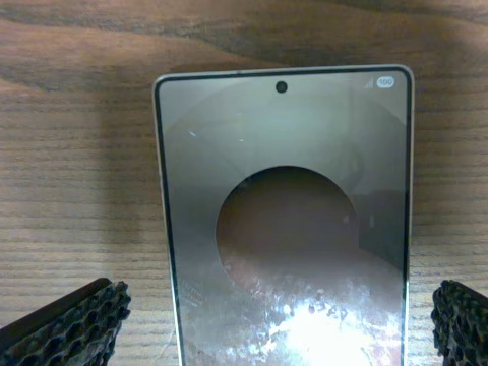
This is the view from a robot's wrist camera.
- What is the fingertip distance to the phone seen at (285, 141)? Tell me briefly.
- 0.05 meters from the fingertips.
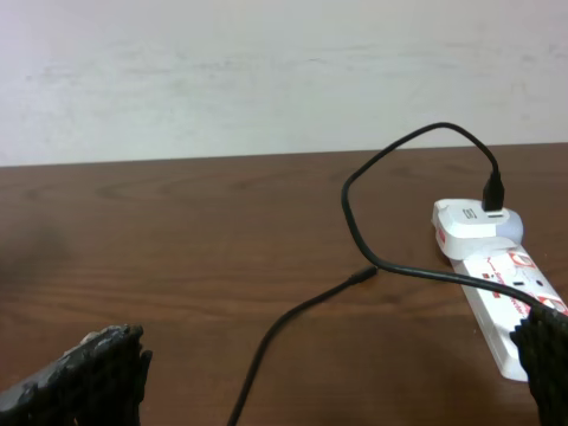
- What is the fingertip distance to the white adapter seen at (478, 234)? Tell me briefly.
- 0.27 meters from the fingertips.
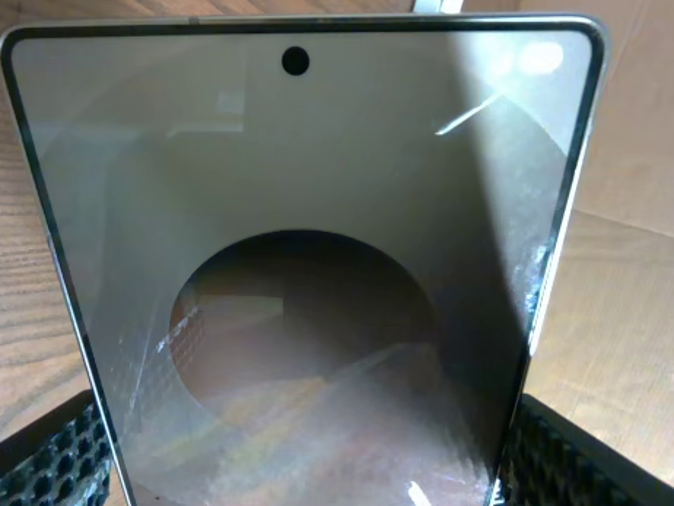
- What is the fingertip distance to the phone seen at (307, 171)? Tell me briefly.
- 0.05 meters from the fingertips.
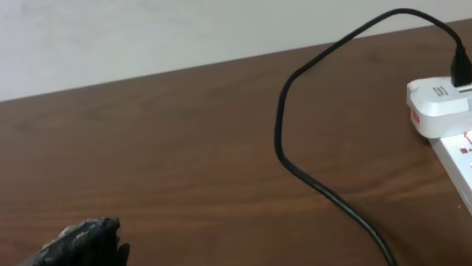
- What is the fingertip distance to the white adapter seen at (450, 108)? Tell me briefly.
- 0.27 meters from the fingertips.
